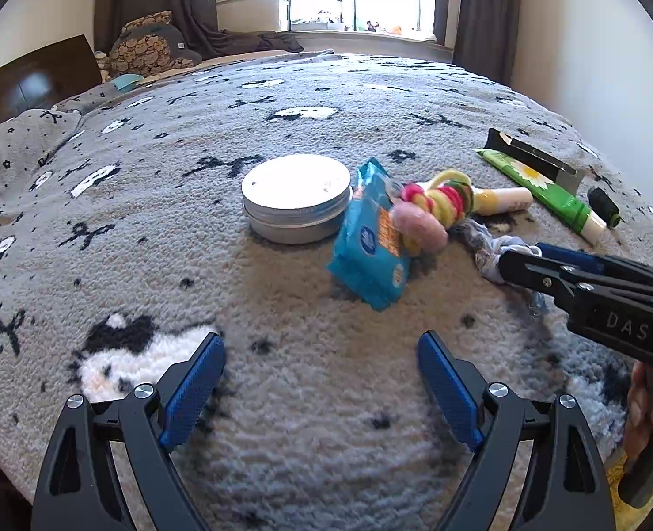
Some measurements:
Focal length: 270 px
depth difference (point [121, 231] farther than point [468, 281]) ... 3.4 cm.
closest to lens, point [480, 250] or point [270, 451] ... Point [270, 451].
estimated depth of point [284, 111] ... 33.3 cm.
